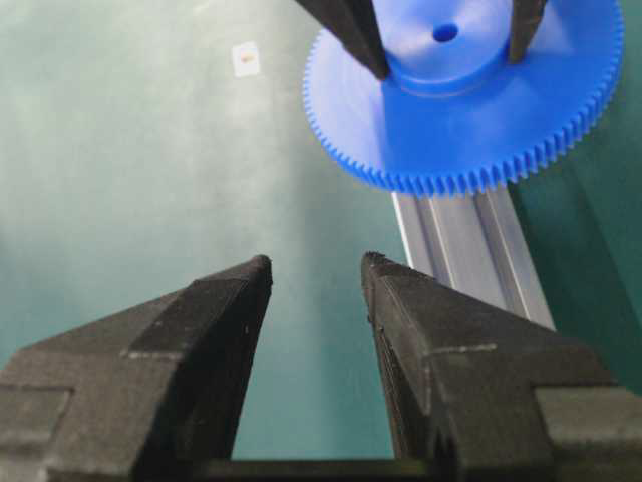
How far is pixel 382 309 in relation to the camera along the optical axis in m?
0.14

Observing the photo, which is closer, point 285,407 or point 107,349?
point 107,349

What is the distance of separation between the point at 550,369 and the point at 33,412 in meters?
0.07

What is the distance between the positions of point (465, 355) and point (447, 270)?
0.25m

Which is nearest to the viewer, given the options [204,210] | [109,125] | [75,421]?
[75,421]

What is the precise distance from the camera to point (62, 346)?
0.09m

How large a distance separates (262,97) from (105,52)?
14.9cm

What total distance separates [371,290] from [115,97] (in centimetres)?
37.9

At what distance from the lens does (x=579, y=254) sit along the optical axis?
0.34 metres

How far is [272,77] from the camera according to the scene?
0.45 metres

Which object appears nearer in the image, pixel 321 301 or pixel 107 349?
pixel 107 349

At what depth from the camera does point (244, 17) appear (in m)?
0.48

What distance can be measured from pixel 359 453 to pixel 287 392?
0.05 meters

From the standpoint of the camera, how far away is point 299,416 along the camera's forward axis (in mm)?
334

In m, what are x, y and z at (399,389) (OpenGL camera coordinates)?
(0.016, -0.026, -0.124)

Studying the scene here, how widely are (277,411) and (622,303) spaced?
181 mm

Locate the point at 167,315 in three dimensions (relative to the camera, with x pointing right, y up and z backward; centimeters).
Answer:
(-2.4, -1.1, -10.6)

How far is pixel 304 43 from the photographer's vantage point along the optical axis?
17.91 inches

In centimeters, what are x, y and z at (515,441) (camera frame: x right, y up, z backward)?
(2.3, -2.2, -7.7)

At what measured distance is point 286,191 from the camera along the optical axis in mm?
401

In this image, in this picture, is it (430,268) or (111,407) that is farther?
(430,268)

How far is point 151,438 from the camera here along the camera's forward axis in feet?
0.26

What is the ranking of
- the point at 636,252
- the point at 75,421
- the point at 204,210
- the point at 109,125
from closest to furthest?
the point at 75,421 → the point at 636,252 → the point at 204,210 → the point at 109,125
